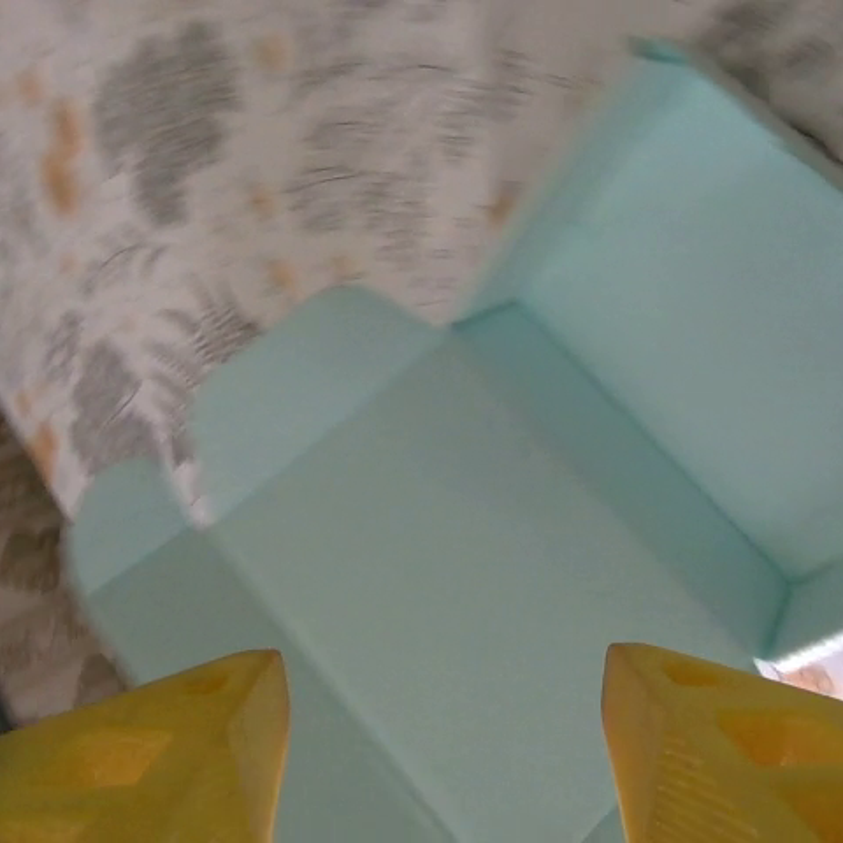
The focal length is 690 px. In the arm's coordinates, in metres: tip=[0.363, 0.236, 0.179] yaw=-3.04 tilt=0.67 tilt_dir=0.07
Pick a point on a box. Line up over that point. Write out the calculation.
Box: at (696, 431)
Going straight down, the gripper lands at: (769, 361)
Offset right in the image ≈ -0.019 m
Offset up in the image ≈ -0.029 m
Image right, in the arm's axes = (cos(yaw), sin(yaw)) = (cos(-3.04), sin(-3.04)) = (-0.995, -0.101)
Image up, in the arm's axes = (-sin(yaw), cos(yaw)) = (0.101, -0.995)
Move = offset right × image right + offset up × image up = -0.019 × (-0.995, -0.101) + (-0.029) × (0.101, -0.995) = (0.016, 0.031) m
Goal = tip + move = (0.363, 0.236) + (0.016, 0.031) = (0.379, 0.267) m
Length of the move = √(0.016² + 0.031²) = 0.035 m
Already lined up (within 0.02 m)? 0.035 ≥ 0.02, so no
